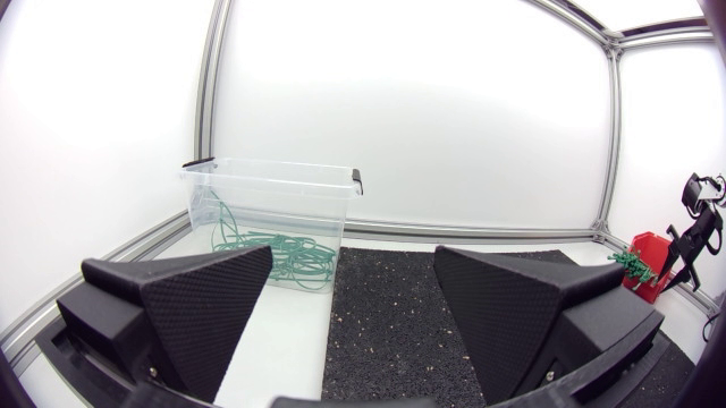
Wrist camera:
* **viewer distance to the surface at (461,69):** 56.7 cm.
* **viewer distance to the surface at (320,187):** 31.7 cm.
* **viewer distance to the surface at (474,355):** 6.5 cm.
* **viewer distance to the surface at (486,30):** 53.8 cm.
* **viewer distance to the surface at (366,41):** 55.6 cm.
